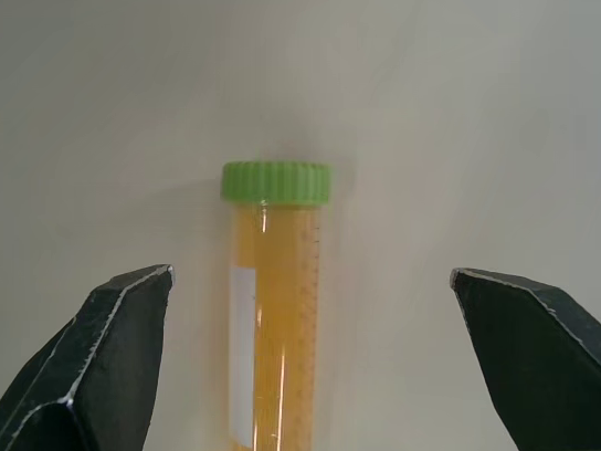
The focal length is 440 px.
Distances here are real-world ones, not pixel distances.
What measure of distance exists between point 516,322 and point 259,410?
106mm

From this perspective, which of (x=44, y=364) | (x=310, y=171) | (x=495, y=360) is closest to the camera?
(x=44, y=364)

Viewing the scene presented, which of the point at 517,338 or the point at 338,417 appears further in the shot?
the point at 338,417

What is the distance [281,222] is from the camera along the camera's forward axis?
0.488ft

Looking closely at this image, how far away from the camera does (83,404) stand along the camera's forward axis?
5.7 cm

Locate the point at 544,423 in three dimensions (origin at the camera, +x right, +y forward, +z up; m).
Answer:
(0.039, 0.071, -0.032)

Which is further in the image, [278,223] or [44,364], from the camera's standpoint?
[278,223]

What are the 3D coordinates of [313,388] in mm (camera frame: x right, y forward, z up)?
(5, 167, -63)

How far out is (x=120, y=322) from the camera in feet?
0.225

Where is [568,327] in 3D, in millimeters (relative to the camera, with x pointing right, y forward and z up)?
(41, 68, -16)

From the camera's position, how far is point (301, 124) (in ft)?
0.535

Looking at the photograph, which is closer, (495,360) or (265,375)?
(495,360)

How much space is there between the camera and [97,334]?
0.209ft

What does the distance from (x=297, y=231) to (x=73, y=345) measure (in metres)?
0.096

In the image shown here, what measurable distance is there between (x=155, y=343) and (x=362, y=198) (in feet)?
0.331

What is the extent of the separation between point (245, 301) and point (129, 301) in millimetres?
81

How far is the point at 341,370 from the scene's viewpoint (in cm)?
17.0

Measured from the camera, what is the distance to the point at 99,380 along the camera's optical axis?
0.061 m

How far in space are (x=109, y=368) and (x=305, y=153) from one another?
115mm

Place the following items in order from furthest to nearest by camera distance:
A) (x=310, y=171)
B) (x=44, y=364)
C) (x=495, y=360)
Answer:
(x=310, y=171)
(x=495, y=360)
(x=44, y=364)

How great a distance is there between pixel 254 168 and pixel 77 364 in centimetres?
9.1

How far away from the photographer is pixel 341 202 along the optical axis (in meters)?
0.165

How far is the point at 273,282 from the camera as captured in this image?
15.1 cm
